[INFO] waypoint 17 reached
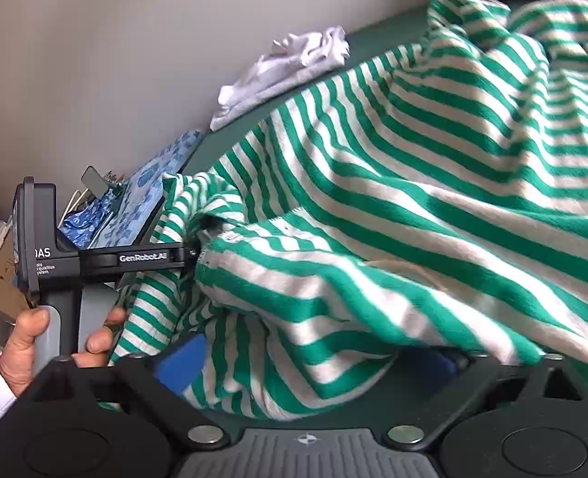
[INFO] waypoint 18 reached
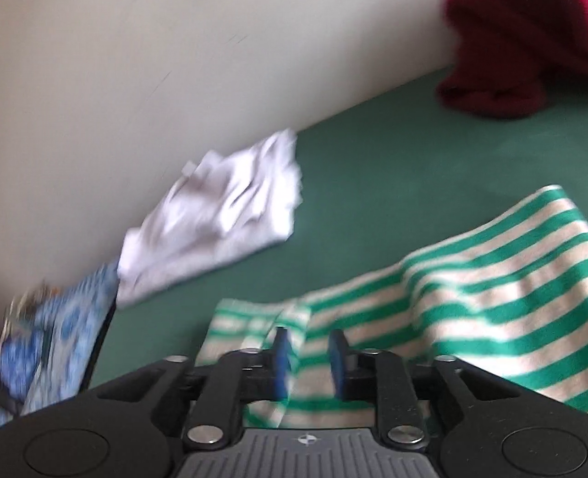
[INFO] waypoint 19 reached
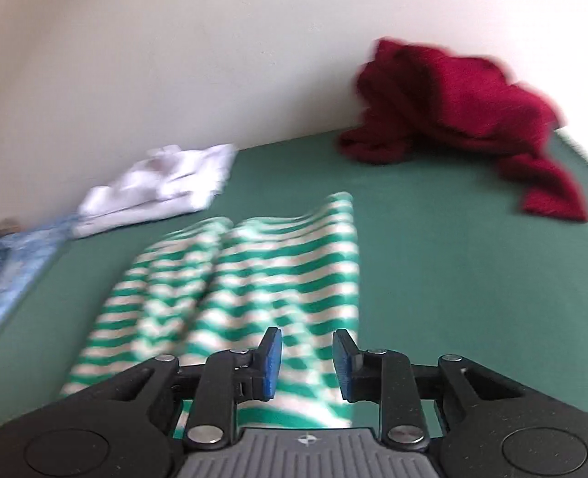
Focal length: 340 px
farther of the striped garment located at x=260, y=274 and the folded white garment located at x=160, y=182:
The folded white garment
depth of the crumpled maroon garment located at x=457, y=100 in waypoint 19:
30.2 cm
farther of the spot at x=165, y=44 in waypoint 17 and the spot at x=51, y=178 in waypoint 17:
The spot at x=51, y=178 in waypoint 17
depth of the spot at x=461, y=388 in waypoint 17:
6.8 cm
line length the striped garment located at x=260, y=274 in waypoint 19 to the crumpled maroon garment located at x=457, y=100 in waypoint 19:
26.0 cm
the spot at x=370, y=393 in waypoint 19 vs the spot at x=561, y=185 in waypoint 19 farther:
The spot at x=561, y=185 in waypoint 19
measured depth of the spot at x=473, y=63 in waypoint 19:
35.4 cm
